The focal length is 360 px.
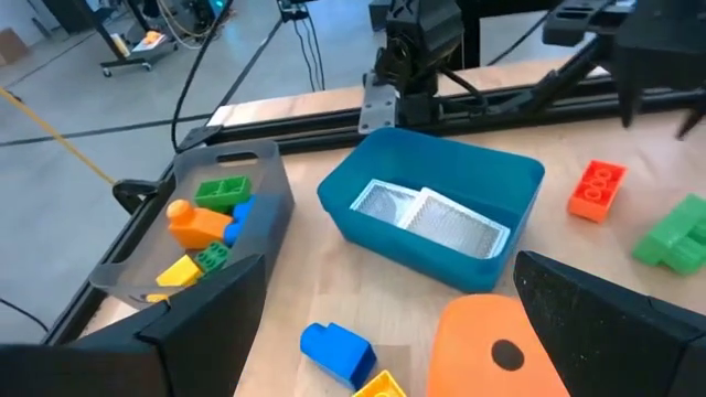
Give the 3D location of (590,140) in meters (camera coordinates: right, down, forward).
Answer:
(0.277, -0.073, 0.417)

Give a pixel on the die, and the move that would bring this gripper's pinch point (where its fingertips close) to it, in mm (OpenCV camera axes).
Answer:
[492, 347], offset (68, 64, 94)

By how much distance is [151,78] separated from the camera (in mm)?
3545

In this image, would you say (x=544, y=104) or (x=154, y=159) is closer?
(x=544, y=104)

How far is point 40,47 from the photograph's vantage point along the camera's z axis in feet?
15.509

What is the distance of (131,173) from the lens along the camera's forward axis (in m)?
2.345

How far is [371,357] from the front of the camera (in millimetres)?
281

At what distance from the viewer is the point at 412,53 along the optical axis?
1.342 ft

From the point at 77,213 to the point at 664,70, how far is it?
8.856 ft

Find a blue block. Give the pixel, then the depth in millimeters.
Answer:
[335, 352], 272 millimeters

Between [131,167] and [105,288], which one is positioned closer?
[105,288]

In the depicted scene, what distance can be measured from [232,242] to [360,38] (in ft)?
10.094

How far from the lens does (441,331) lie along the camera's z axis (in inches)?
8.61

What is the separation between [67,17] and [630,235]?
20.037 feet

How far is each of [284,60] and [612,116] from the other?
10.063ft

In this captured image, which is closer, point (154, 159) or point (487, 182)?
point (487, 182)

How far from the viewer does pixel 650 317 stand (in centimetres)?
6.4

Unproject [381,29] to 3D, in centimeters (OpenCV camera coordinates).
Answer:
(22.2, -151.3, 311.2)

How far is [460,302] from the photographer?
229 mm
